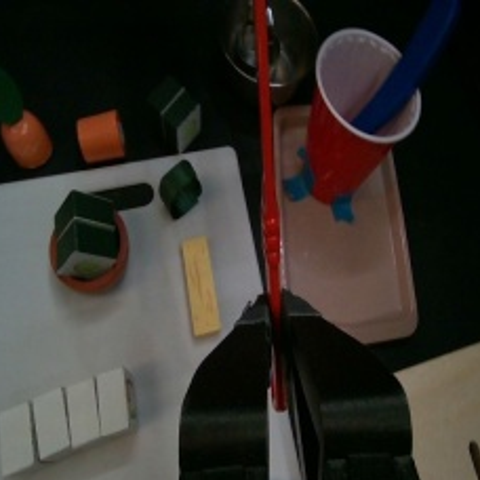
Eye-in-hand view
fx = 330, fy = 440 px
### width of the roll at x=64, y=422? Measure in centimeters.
2 cm

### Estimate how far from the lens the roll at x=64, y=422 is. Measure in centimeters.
25 cm

